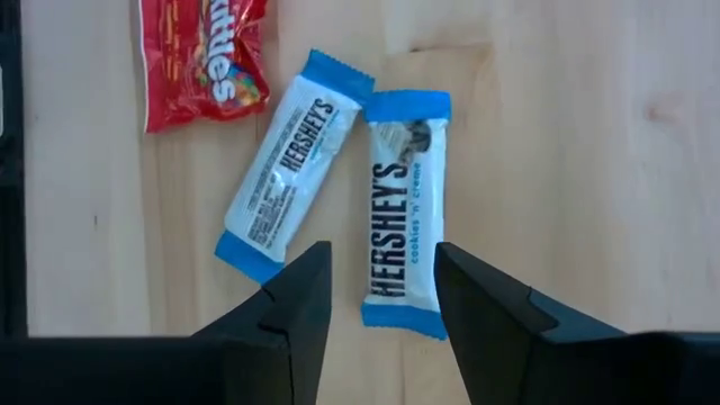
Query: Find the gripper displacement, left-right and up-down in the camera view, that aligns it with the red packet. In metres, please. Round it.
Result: Left: 0.08 m and up: 0.06 m
